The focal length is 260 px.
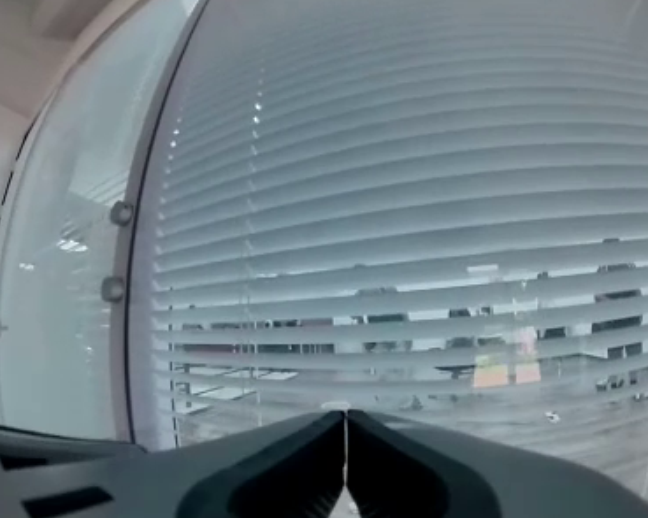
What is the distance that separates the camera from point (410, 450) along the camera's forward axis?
64 millimetres

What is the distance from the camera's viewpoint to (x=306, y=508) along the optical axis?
0.071 metres

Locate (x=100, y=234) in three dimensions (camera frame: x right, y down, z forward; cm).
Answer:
(-38.5, -5.0, 39.0)

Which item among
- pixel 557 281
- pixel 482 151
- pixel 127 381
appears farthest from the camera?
pixel 127 381

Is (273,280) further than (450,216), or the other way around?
(273,280)

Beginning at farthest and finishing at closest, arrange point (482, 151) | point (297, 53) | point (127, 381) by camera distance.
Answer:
point (297, 53), point (127, 381), point (482, 151)

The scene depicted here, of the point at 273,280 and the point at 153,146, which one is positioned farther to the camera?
the point at 153,146

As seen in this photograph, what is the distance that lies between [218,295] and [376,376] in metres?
0.178

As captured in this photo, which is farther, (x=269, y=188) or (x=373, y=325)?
(x=269, y=188)

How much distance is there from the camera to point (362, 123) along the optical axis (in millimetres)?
255

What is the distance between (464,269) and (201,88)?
0.451 m

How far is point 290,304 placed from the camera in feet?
0.783

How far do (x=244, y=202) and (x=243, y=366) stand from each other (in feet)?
0.557

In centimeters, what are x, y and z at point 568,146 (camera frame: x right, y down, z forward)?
(22.1, -11.0, 18.2)

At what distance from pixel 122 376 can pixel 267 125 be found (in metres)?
0.350

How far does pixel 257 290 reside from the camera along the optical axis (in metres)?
0.254

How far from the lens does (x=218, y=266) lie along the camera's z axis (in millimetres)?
277

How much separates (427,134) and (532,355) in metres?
0.213

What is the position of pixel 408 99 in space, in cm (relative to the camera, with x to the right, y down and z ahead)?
(8.3, -16.5, 24.5)

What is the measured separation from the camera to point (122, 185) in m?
0.394

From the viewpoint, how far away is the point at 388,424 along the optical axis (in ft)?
0.271

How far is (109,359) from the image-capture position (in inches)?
10.92

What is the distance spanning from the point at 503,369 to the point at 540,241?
108 mm
